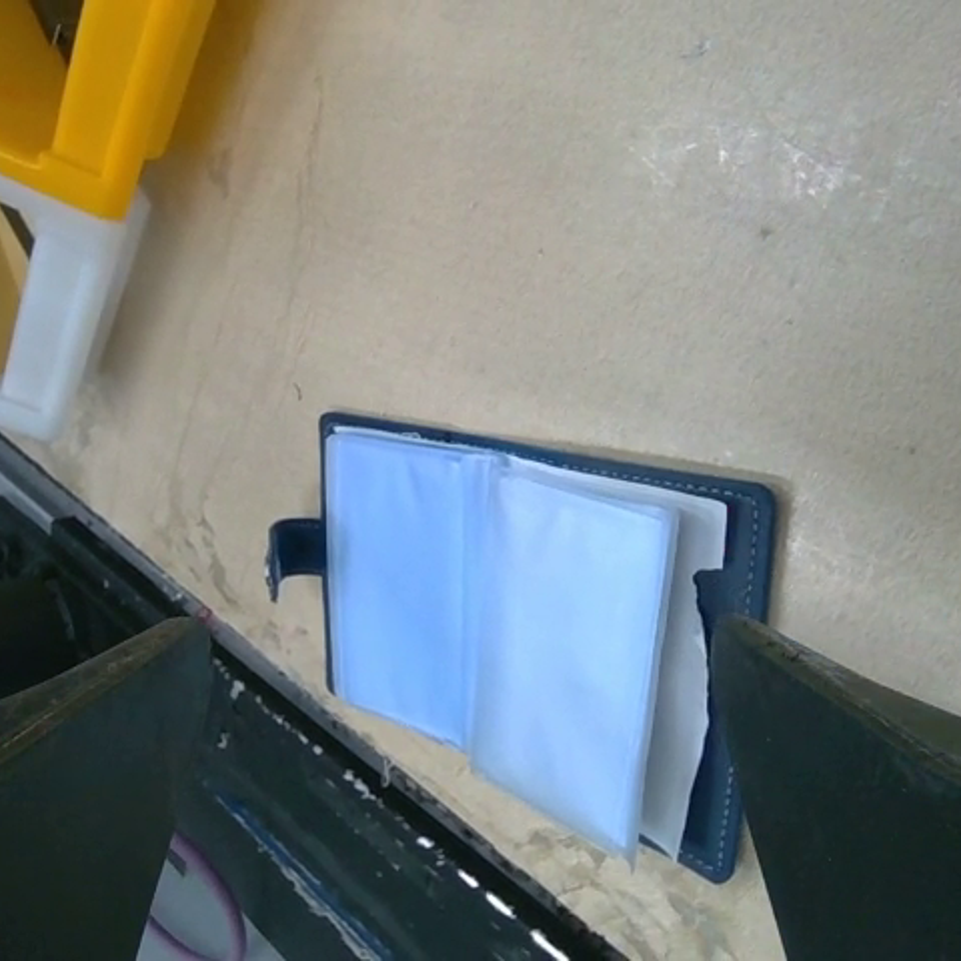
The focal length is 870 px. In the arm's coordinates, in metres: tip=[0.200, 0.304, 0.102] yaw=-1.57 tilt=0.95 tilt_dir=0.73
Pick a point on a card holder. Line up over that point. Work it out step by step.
Card holder: pixel (729, 585)
Going straight down, the gripper lands at: (683, 564)
Offset right in the image ≈ 0.009 m
Offset up in the image ≈ -0.005 m
Image right, in the arm's axes = (cos(yaw), sin(yaw)) = (cos(-1.57), sin(-1.57)) = (0.001, -1.000)
Image up, in the arm's axes = (-sin(yaw), cos(yaw)) = (1.000, 0.001)
Move = offset right * image right + offset up * image up = 0.009 * (0.001, -1.000) + (-0.005) * (1.000, 0.001) = (-0.005, -0.009) m
New position = tip + move = (0.200, 0.304) + (-0.005, -0.009) = (0.195, 0.295) m
Length of the move = sqrt((-0.005)^2 + (-0.009)^2) = 0.010 m
Lined up already (within 0.02 m)? 0.010 < 0.02, so yes
